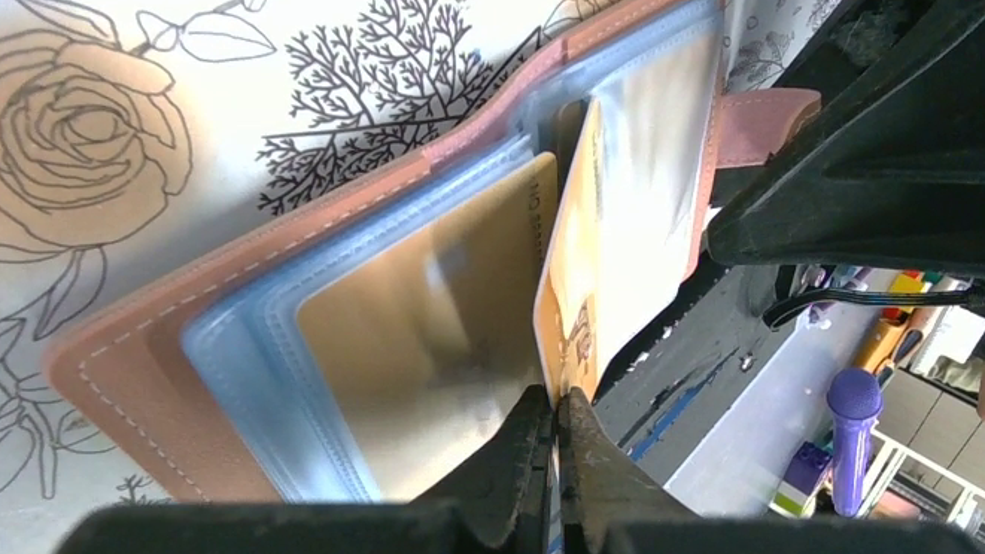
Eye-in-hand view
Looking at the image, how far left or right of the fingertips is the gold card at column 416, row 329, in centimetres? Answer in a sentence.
My estimate is 2.5 cm to the left.
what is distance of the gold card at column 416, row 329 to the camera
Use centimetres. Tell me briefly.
11.9 cm, roughly.
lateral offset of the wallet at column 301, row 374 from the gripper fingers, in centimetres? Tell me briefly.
About 3.9 cm to the left.
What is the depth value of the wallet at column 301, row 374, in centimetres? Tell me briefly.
About 10.2 cm from the camera.
